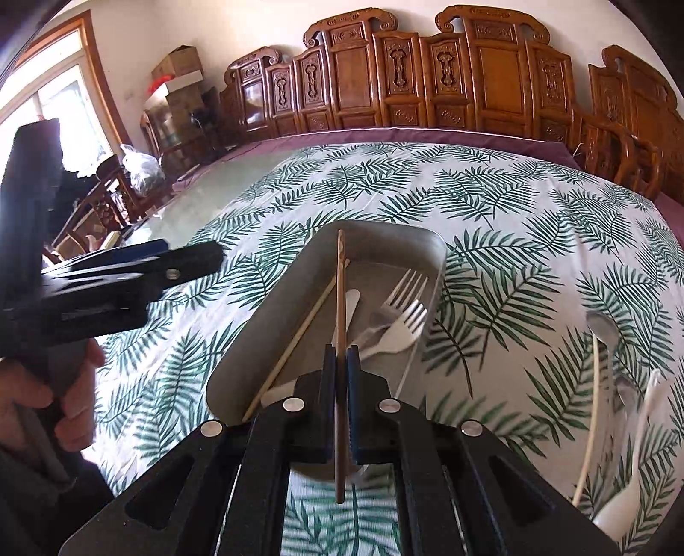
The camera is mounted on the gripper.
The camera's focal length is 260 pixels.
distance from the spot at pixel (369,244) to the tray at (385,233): 2.4 cm
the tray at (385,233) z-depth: 24.0 cm
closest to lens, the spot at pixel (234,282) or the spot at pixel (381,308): the spot at pixel (381,308)
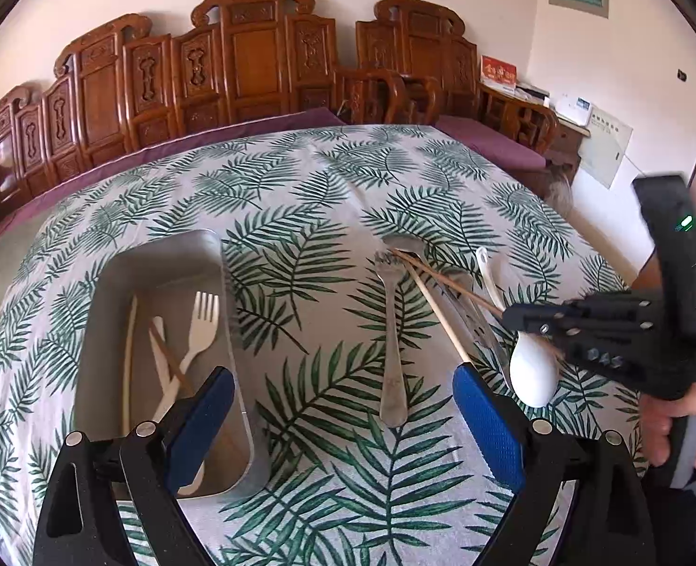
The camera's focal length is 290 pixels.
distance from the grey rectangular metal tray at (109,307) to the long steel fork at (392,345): 24.2 cm
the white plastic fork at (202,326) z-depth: 21.5 cm
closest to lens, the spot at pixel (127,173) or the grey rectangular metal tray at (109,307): the grey rectangular metal tray at (109,307)
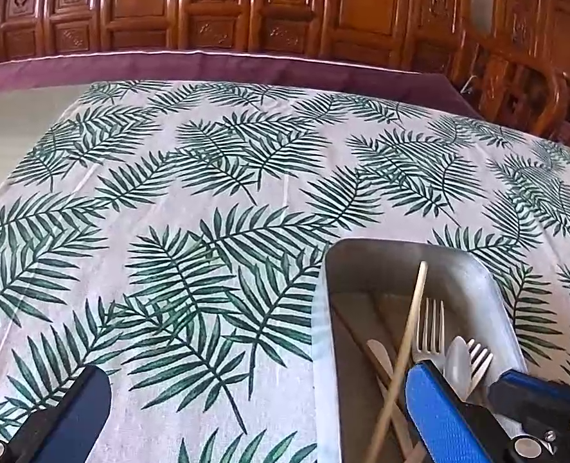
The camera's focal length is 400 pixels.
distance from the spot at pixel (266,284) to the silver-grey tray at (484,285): 15.7 cm
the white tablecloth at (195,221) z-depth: 33.0 cm
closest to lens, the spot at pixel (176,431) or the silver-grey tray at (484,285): the spot at pixel (176,431)
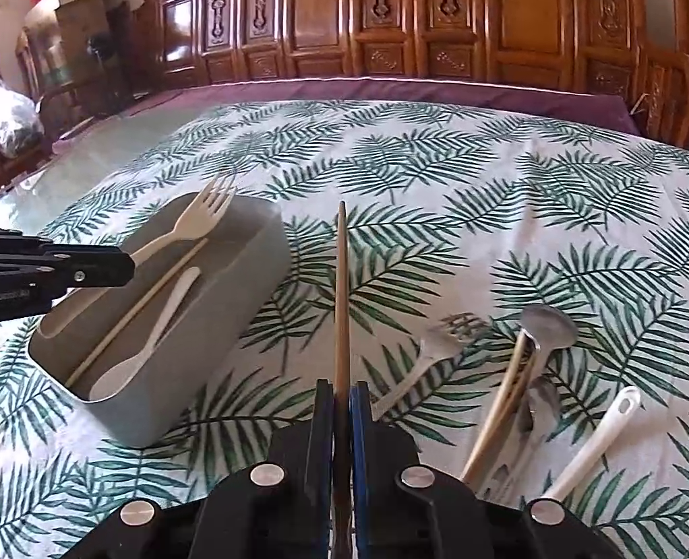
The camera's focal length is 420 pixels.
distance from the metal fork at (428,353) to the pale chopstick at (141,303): 23.4 cm
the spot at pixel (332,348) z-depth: 26.9 cm
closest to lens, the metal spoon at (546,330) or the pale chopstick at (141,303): the metal spoon
